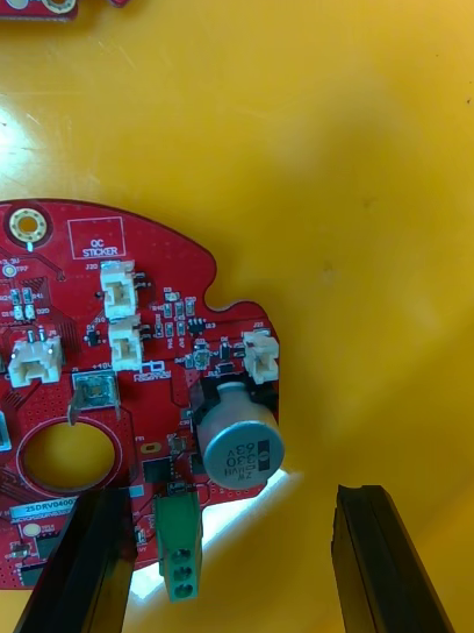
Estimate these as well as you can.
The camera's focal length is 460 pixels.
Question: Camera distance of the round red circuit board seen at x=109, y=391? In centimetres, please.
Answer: 9.6 cm.

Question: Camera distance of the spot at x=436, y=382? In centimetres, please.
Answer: 12.3 cm.

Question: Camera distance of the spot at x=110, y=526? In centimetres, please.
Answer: 9.1 cm.

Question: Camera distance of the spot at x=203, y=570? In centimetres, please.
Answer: 12.1 cm.

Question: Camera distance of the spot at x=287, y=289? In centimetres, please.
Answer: 10.7 cm.

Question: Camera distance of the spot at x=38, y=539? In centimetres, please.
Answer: 10.4 cm.

